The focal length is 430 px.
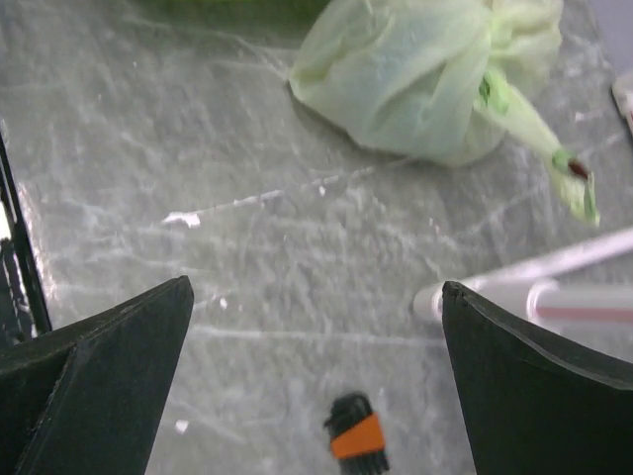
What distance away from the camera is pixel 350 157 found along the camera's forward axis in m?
0.440

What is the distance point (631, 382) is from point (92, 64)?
1.470 feet

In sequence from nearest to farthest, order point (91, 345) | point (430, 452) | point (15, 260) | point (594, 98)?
point (91, 345) < point (15, 260) < point (430, 452) < point (594, 98)

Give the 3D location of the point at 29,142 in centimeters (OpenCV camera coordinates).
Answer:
(-24.3, -8.1, 36.7)

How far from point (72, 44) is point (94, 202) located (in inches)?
5.78

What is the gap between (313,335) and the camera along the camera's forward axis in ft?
1.318

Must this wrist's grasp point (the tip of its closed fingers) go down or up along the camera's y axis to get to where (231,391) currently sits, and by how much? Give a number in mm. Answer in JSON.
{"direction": "down", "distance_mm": 116}

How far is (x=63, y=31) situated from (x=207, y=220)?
21.2 cm

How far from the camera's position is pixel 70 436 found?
84mm

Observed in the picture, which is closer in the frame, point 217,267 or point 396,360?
point 217,267

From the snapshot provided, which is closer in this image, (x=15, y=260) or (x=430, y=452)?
(x=15, y=260)

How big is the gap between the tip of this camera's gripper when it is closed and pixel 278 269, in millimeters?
256

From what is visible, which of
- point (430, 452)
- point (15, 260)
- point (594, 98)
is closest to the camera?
point (15, 260)

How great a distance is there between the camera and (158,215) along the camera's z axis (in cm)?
38.4

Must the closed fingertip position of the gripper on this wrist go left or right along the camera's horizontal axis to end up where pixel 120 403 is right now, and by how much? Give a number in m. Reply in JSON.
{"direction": "left", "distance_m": 0.045}

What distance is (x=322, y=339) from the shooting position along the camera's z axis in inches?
15.90

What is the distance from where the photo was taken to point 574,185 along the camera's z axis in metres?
0.301

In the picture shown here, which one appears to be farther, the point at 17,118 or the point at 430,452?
the point at 430,452

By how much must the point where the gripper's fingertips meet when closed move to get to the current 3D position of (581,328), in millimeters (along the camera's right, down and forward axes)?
(143, 31, 75)

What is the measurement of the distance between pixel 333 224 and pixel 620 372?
35.8cm

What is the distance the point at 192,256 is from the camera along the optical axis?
1.266 feet

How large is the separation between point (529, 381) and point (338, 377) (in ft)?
1.105

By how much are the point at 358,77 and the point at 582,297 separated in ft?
0.798

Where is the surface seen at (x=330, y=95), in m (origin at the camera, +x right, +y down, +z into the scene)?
(0.013, -0.131, 0.394)

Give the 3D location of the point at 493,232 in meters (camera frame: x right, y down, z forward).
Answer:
(0.196, -0.006, 0.469)

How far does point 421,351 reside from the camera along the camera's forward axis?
42.7 cm

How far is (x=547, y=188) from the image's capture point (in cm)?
49.8
